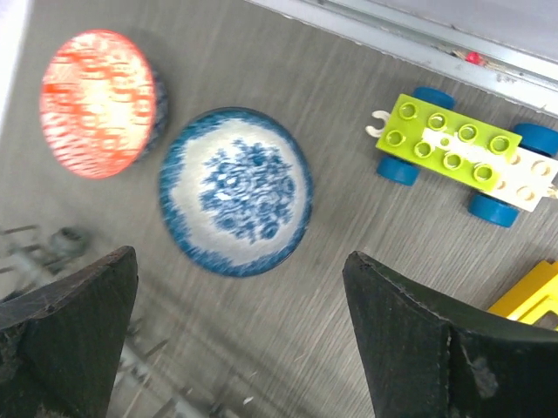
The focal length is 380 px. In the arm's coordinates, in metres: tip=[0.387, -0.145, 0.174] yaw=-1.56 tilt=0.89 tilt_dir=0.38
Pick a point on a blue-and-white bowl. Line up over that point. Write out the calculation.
Blue-and-white bowl: at (236, 191)
Going straight down, the gripper lands at: (327, 225)
Gap right in the image ≈ -0.073 m
Gap up in the image ≈ 0.027 m
Image right, in the arm's axes = (cos(yaw), sin(yaw)) = (cos(-1.56), sin(-1.56)) = (0.011, -1.000)
Image up, in the arm's axes = (-sin(yaw), cos(yaw)) = (1.000, 0.011)
Move = gap right · image right + gap up · image up = -0.073 · (0.011, -1.000) + 0.027 · (1.000, 0.011) = (0.026, 0.073) m
New position = tip + move = (0.387, -0.145) + (0.026, 0.073) = (0.413, -0.072) m
Length of the move = √(0.026² + 0.073²) = 0.077 m
Lined up before moving (within 0.02 m)? 0.077 ≥ 0.02, so no
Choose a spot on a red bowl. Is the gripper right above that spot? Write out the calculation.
Red bowl: at (98, 102)
Going straight down, the gripper lands at: (327, 225)
Gap right in the image ≈ -0.209 m
Gap up in the image ≈ 0.110 m
Image right, in the arm's axes = (cos(yaw), sin(yaw)) = (cos(-1.56), sin(-1.56)) = (0.011, -1.000)
Image up, in the arm's axes = (-sin(yaw), cos(yaw)) = (1.000, 0.011)
Move = gap right · image right + gap up · image up = -0.209 · (0.011, -1.000) + 0.110 · (1.000, 0.011) = (0.108, 0.210) m
New position = tip + move = (0.387, -0.145) + (0.108, 0.210) = (0.495, 0.065) m
Length of the move = √(0.108² + 0.210²) = 0.236 m
Lined up (within 0.02 m)? 0.236 ≥ 0.02, so no
